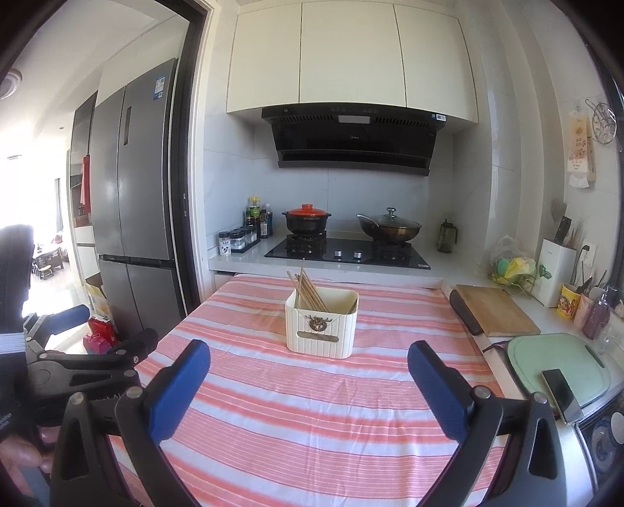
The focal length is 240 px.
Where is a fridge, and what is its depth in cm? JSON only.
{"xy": [131, 218], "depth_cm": 100.6}
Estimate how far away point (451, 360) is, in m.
0.49
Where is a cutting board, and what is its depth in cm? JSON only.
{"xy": [492, 307], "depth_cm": 58.2}
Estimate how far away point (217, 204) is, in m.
1.07
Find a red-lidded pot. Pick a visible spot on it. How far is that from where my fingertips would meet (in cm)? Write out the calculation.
Where the fingertips would meet: at (309, 335), depth ≈ 12.9 cm
Red-lidded pot: at (308, 220), depth ≈ 114.8 cm
Ahead = object depth - fingertip depth = 114.8 - 12.9 = 101.9 cm
Right of the fingertips ≈ 0.3 cm
Down from the fingertips ≈ -27.3 cm
Total distance = sqrt(ahead^2 + right^2 + down^2) = sqrt(101.9^2 + 0.3^2 + (-27.3)^2) = 105.5 cm
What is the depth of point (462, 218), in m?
1.09
